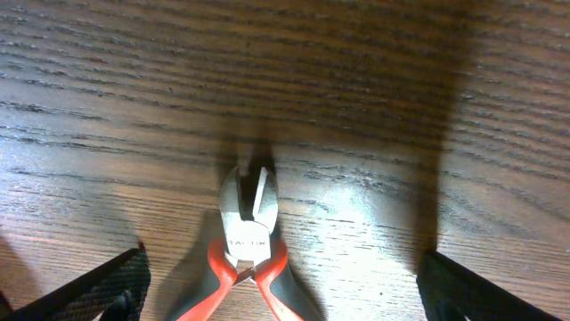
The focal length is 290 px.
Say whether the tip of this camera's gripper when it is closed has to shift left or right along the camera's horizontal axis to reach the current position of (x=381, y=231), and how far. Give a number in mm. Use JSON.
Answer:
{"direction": "right", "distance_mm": 31}

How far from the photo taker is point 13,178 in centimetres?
8.4

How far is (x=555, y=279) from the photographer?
0.327 ft

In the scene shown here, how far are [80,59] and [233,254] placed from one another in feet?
0.205

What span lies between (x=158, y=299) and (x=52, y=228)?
45 mm

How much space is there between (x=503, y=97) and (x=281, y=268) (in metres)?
0.073

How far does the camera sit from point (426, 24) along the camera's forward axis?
0.061 meters

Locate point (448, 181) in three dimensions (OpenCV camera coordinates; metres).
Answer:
(0.047, 0.006, 0.081)

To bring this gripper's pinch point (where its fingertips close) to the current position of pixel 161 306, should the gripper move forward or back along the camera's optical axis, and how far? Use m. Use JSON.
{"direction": "forward", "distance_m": 0.018}

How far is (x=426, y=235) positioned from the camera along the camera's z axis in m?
0.091

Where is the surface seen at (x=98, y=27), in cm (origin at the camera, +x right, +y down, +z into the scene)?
(-4.1, -2.9, 6.3)

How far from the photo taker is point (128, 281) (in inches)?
3.30

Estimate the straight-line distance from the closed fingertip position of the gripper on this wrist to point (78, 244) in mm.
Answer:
69

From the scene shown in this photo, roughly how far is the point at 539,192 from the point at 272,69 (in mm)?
83

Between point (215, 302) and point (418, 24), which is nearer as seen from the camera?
point (418, 24)

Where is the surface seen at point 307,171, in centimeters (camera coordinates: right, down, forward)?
(0.7, 0.3, 8.0)

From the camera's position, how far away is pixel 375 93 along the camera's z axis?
6.9 centimetres

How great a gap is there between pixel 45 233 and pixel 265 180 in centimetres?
7.9

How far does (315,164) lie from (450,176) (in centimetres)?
3.8

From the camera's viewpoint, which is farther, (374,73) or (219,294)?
(219,294)

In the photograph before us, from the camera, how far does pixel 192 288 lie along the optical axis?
0.105 meters

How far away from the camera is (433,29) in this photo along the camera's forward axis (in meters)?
0.062

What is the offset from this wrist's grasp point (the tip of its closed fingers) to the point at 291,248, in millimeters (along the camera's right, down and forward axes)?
(3, -6, 0)

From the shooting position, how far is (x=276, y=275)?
84 mm

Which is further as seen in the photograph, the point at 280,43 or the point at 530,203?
the point at 530,203
